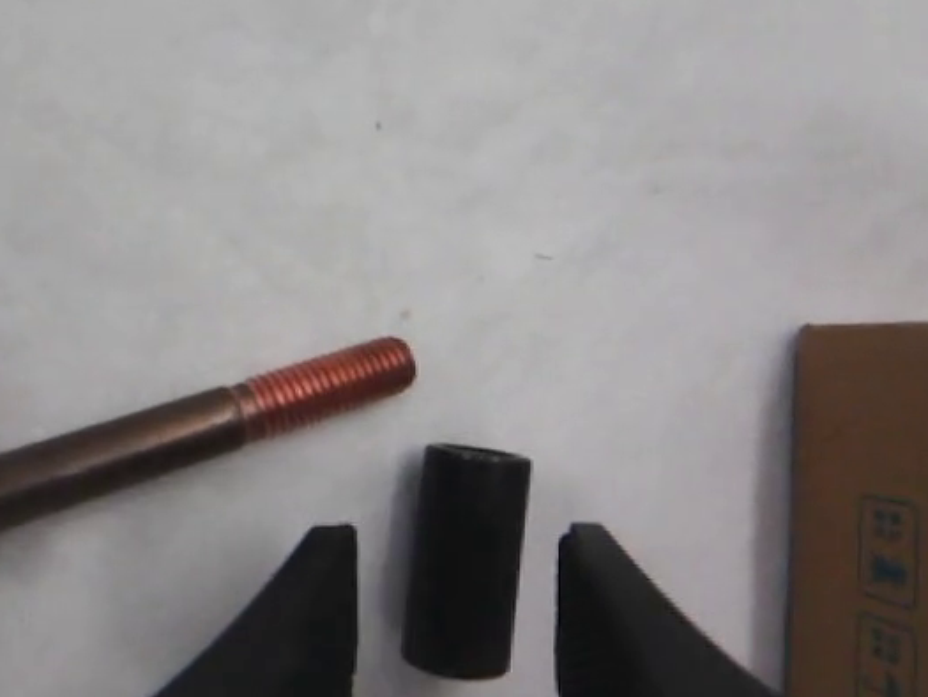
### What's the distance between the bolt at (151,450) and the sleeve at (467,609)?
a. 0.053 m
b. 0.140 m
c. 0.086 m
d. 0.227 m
a

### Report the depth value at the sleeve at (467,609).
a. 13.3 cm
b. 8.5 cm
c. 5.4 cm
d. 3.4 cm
a

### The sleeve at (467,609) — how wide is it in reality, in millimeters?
17 mm

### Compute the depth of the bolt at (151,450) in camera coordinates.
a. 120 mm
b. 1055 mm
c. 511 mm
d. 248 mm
a

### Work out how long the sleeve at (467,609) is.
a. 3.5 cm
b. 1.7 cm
a

